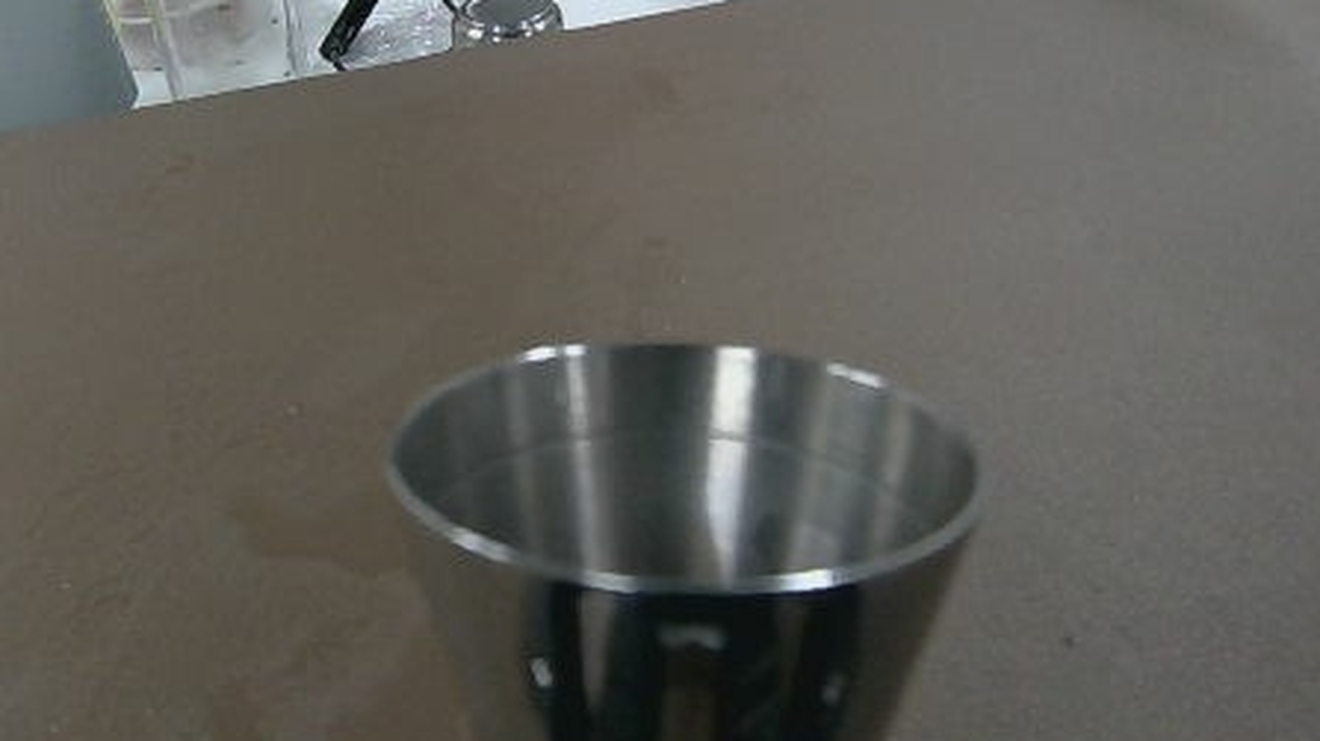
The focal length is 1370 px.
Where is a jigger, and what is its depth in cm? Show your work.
Position in the image: (716, 665)
Edges: (432, 608), (934, 608)
Size in pixels = 934 - 432 = 502 px
Physical size ≈ 6.5 cm
Depth = focal length × physical size / size in pixels = 1370 × 6.5 / 502 = 17.7 cm
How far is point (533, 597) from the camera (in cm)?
16.6
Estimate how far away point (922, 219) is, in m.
0.40
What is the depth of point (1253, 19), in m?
0.49
